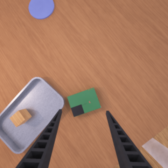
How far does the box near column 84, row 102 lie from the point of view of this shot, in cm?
Somewhere near 29.1cm.
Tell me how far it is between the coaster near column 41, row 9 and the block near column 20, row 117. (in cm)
They're about 38.0cm apart.
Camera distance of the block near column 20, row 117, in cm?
Its depth is about 27.6cm.
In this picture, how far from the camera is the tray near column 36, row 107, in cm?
31.1cm.
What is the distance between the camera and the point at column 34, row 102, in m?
Depth: 0.313m.
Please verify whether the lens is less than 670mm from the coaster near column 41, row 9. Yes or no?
Yes.
